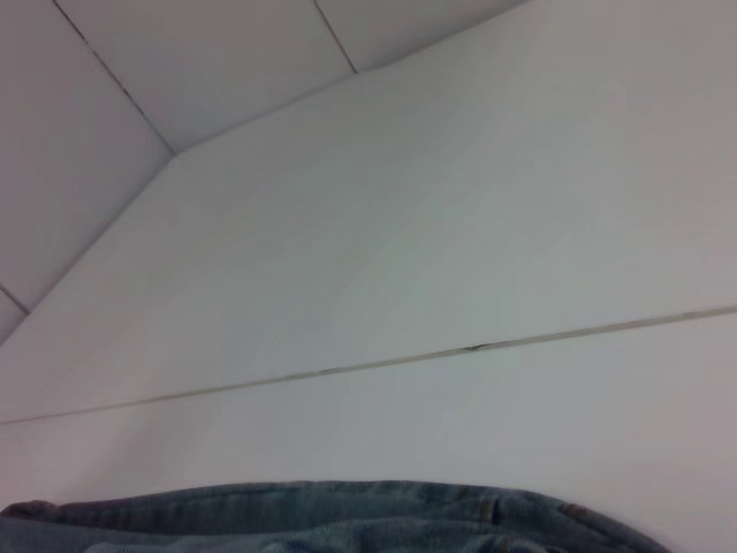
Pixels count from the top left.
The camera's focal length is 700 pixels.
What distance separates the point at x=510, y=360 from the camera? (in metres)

About 0.377 metres from the camera.

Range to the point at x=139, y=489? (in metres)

That's 0.478 metres.

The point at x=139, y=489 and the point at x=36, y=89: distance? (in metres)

Estimated: 0.715 metres.

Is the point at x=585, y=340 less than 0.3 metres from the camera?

no

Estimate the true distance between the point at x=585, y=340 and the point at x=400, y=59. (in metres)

That's roughly 0.652 metres.

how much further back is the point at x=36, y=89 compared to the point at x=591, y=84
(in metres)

The point at x=36, y=89 is farther by 0.397 metres.

